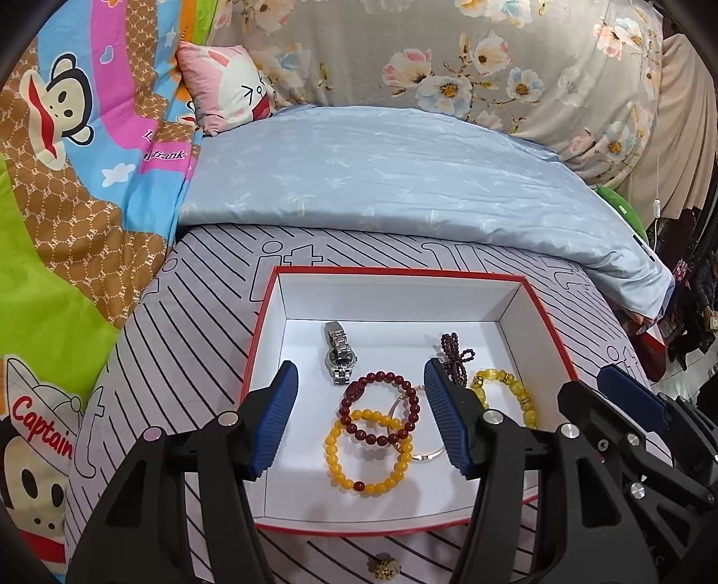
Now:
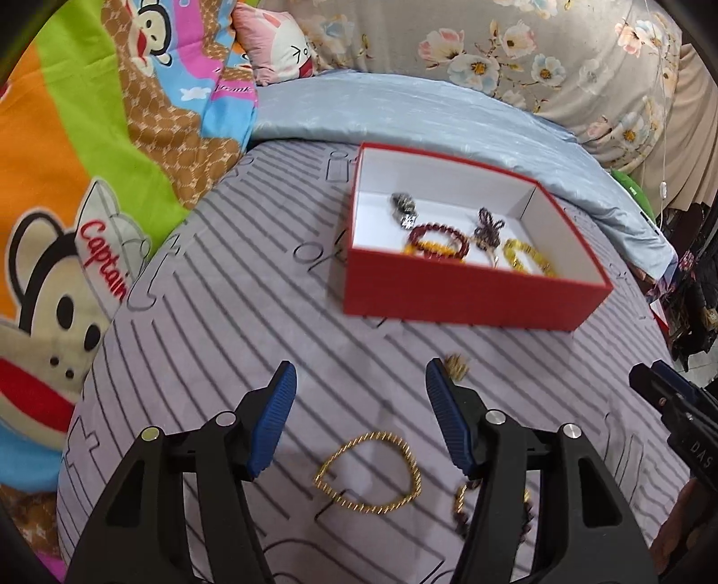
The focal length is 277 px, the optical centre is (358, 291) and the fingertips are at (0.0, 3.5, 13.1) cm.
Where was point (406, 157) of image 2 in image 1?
[340, 277]
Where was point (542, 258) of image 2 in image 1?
[521, 388]
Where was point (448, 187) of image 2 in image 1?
[400, 305]
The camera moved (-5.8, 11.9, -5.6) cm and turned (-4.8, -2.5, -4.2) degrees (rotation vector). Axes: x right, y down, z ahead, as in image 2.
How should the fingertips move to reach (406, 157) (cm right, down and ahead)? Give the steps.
Same point in image 1: (340, 277)
Lens distortion: too large to triangulate
Depth ≈ 27.7 cm
Right of the camera ≈ 5.3 cm
Down from the camera ≈ -14.9 cm
Offset = (right, down, depth) − fingertips = (5.3, -14.9, 27.7) − (0.0, 3.5, 13.1) = (5.3, -18.4, 14.6) cm
If I closed now, would that point be between the fingertips? no
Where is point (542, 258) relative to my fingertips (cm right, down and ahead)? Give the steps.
Same point in image 1: (521, 388)
Lens distortion: too large to triangulate
Depth ≈ 26.4 cm
Right of the camera ≈ 20.9 cm
Down from the camera ≈ -3.8 cm
Offset = (right, down, depth) − fingertips = (20.9, -3.8, 26.4) − (0.0, 3.5, 13.1) = (20.9, -7.3, 13.3) cm
If I closed now, would that point be between the fingertips? no
